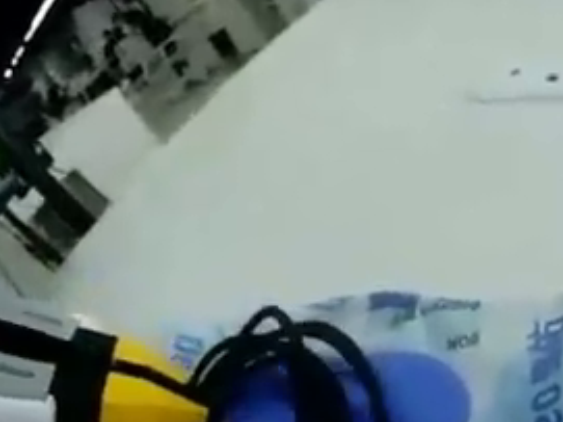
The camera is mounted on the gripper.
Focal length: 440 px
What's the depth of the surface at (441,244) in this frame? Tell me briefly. Roughly 21.6 centimetres.
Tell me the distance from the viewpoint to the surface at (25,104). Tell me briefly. Close to 454.4 centimetres.
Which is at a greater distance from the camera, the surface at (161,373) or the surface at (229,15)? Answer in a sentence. The surface at (229,15), it's more distant.
